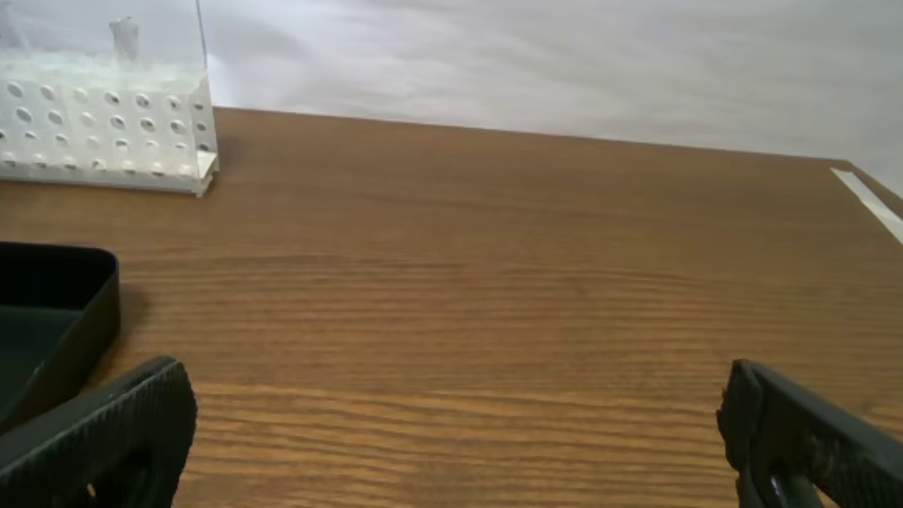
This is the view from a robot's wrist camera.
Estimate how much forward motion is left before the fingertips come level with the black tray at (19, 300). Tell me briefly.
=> 158 mm ahead.
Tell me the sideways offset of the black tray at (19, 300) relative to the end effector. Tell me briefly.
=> Around 271 mm left.
